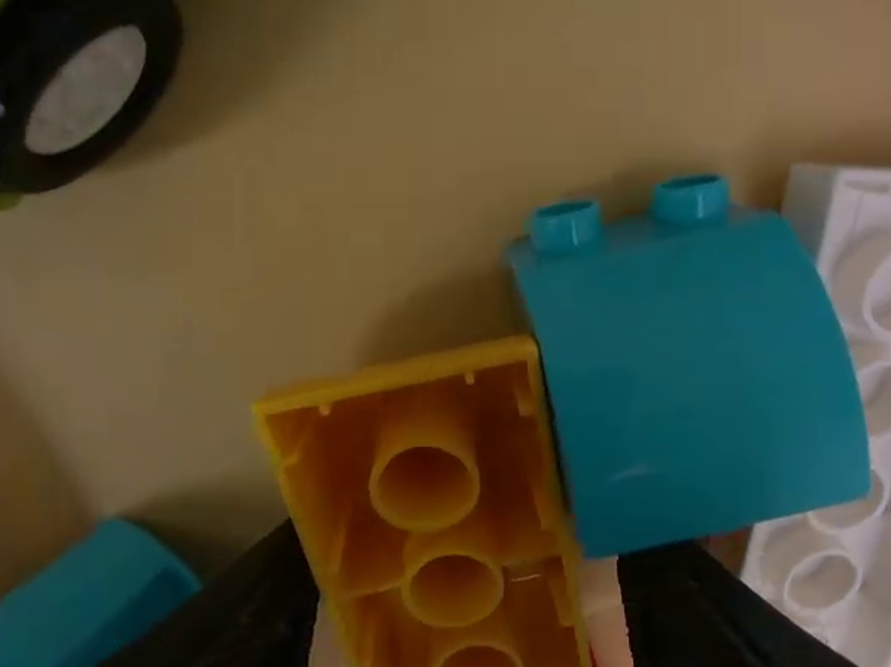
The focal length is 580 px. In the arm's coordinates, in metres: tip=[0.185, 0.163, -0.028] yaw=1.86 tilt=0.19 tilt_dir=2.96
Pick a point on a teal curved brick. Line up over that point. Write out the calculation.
Teal curved brick: at (696, 371)
Spot straight below the gripper: (471, 544)
Error right in the picture ≈ 0.023 m
Error up in the picture ≈ 0.038 m
Picture right, in the arm's axes = (cos(yaw), sin(yaw)) = (cos(1.86), sin(1.86)) = (-0.285, 0.958)
Picture up, in the arm's axes = (-sin(yaw), cos(yaw)) = (-0.958, -0.285)
Move = error right × picture right + error up × picture up = 0.023 × (-0.285, 0.958) + 0.038 × (-0.958, -0.285) = (-0.043, 0.011) m
Target = tip + move = (0.185, 0.163) + (-0.043, 0.011) = (0.142, 0.174) m
Length of the move = √((-0.043)² + 0.011²) = 0.044 m
Lined up before moving (within 0.02 m)? 0.044 ≥ 0.02, so no
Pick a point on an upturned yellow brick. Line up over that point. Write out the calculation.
Upturned yellow brick: at (423, 484)
Spot straight below the gripper: (471, 544)
Error right in the picture ≈ -0.007 m
Error up in the picture ≈ 0.021 m
Picture right, in the arm's axes = (cos(yaw), sin(yaw)) = (cos(1.86), sin(1.86)) = (-0.285, 0.958)
Picture up, in the arm's axes = (-sin(yaw), cos(yaw)) = (-0.958, -0.285)
Move = error right × picture right + error up × picture up = -0.007 × (-0.285, 0.958) + 0.021 × (-0.958, -0.285) = (-0.018, -0.013) m
Target = tip + move = (0.185, 0.163) + (-0.018, -0.013) = (0.167, 0.150) m
Length of the move = √((-0.018)² + (-0.013)²) = 0.022 m
Lined up before moving (within 0.02 m)? 0.022 ≥ 0.02, so no
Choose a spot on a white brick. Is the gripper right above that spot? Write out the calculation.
White brick: at (851, 567)
Spot straight below the gripper: (471, 544)
Error right in the picture ≈ 0.059 m
Error up in the picture ≈ -0.002 m
Picture right, in the arm's axes = (cos(yaw), sin(yaw)) = (cos(1.86), sin(1.86)) = (-0.285, 0.958)
Picture up, in the arm's axes = (-sin(yaw), cos(yaw)) = (-0.958, -0.285)
Move = error right × picture right + error up × picture up = 0.059 × (-0.285, 0.958) + (-0.002) × (-0.958, -0.285) = (-0.015, 0.057) m
Target = tip + move = (0.185, 0.163) + (-0.015, 0.057) = (0.170, 0.220) m
Length of the move = √((-0.015)² + 0.057²) = 0.059 m
Lined up (within 0.02 m)? 0.059 ≥ 0.02, so no
